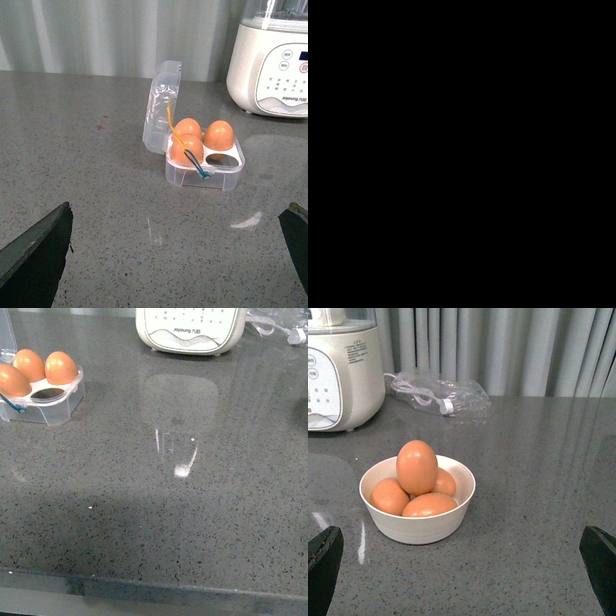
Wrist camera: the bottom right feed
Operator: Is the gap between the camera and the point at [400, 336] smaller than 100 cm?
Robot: yes
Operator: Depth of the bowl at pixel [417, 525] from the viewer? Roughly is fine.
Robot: 26 cm
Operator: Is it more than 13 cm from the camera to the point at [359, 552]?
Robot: yes
